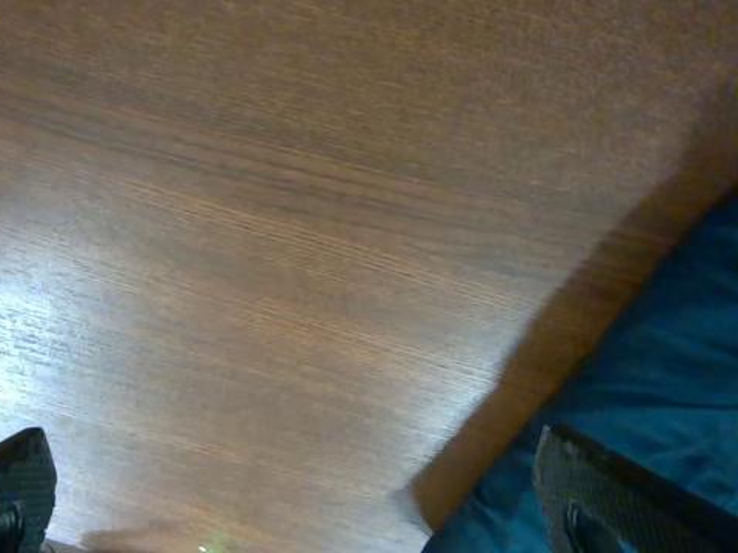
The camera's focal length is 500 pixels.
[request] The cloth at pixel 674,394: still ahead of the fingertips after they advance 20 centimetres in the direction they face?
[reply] Nope.
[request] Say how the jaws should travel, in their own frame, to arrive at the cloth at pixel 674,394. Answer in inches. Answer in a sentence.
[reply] It's 6.9 inches to the right, 3.1 inches down and 4.4 inches forward in the gripper's frame.
